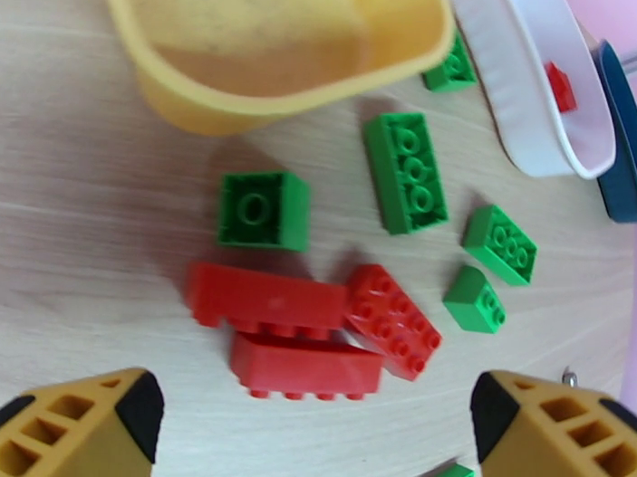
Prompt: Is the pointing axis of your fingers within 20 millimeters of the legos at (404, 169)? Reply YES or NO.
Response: NO

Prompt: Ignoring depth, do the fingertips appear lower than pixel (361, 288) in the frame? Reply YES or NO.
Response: YES

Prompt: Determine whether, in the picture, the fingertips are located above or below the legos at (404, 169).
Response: below

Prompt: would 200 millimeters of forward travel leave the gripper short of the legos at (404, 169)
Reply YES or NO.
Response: NO

